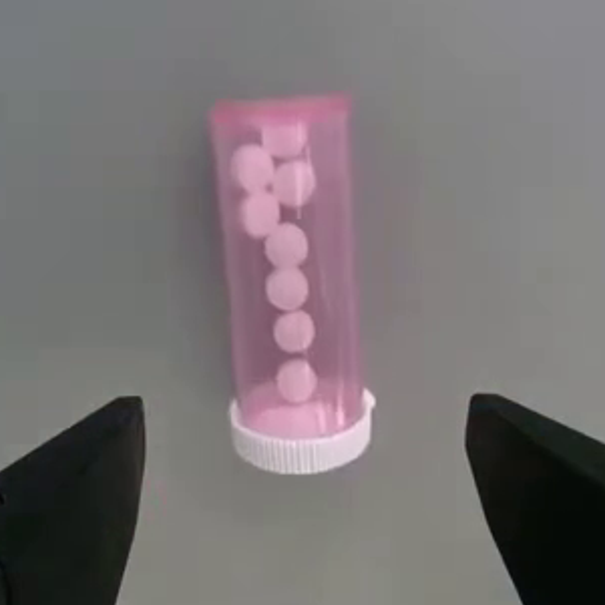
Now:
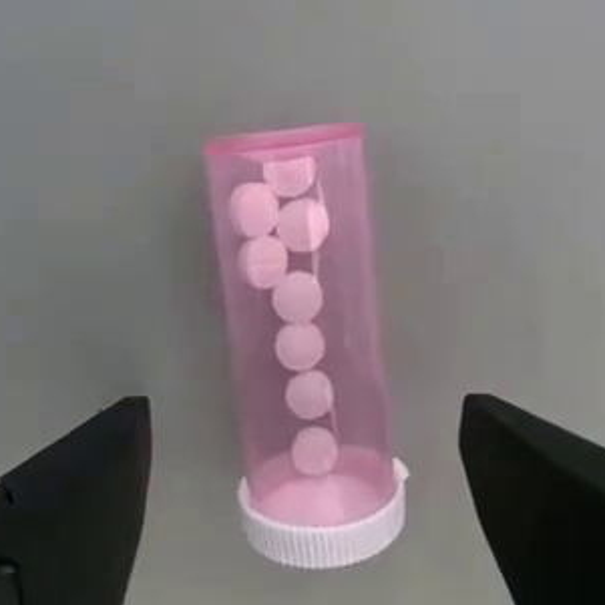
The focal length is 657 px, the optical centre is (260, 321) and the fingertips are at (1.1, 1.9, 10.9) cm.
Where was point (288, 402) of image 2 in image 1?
[275, 337]
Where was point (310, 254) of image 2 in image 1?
[299, 209]
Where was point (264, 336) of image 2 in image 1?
[257, 279]
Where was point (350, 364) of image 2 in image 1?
[329, 306]
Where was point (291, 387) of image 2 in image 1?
[278, 324]
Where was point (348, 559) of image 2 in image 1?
[320, 467]
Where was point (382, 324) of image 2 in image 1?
[362, 275]
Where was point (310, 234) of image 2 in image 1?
[300, 192]
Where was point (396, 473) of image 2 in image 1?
[365, 401]
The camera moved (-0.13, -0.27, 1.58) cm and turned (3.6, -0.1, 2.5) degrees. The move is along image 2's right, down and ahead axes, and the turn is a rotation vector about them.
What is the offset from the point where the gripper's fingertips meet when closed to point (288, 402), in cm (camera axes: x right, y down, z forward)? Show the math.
Match in image 1: (275, 337)
Lens distortion: small
Without the rotation = (275, 337) rotated by (-3.6, 0.1, -2.5) degrees = (278, 378)
Parallax in y = 378 − 402 = -24 px
Pixels from centre = 378 − 321 = 57 px
Depth = (focal length × move down − pixels from centre × move ahead) ÷ parallax = (657 × (-0.27) − 57 × 1.58) ÷ (-24) = (-177.39 − 90.06) ÷ (-24) = -267.45 ÷ (-24) = 11.1 cm
Right of the camera = (x − centre x) × depth ÷ focal length = (288 − 260) × 11.1 ÷ 657 = 0.5 cm
Down from the camera = (y − centre y) × depth ÷ focal length = (402 − 321) × 11.1 ÷ 657 = 1.4 cm
Offset = (right, down, depth) − fingertips = (0.5, 1.4, 11.1) − (1.1, 1.9, 10.9) = (-0.6, -0.5, 0.2) cm
Between the fingers? yes
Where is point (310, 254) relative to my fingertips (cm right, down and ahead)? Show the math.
Match in image 1: (299, 209)
Lens distortion: small
Without the rotation = (299, 209) rotated by (-3.6, 0.1, -2.5) degrees = (296, 249)
Parallax in x = 296 − 310 = -14 px
Pixels from centre = 296 − 260 = 36 px
Depth = (focal length × move right − pixels from centre × move ahead) ÷ parallax = (657 × (-0.13) − 36 × 1.58) ÷ (-14) = (-85.41 − 56.88) ÷ (-14) = -142.29 ÷ (-14) = 10.2 cm
Right of the camera = (x − centre x) × depth ÷ focal length = (310 − 260) × 10.2 ÷ 657 = 0.8 cm
Down from the camera = (y − centre y) × depth ÷ focal length = (254 − 321) × 10.2 ÷ 657 = -1.0 cm
Offset = (right, down, depth) − fingertips = (0.8, -1.0, 10.2) − (1.1, 1.9, 10.9) = (-0.3, -2.9, -0.7) cm
Between the fingers? no
